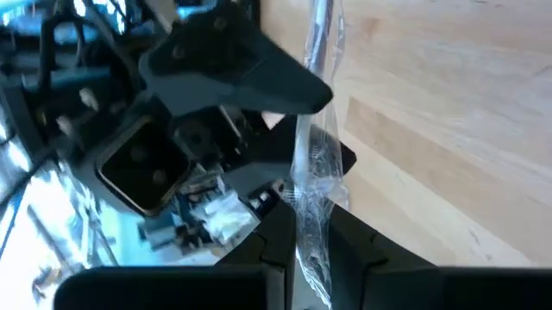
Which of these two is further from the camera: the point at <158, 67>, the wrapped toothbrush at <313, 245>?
point at <158, 67>
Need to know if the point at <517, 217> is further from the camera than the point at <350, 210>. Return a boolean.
False
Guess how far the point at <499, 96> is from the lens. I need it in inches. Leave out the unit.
8
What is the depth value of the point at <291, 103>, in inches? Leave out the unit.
4
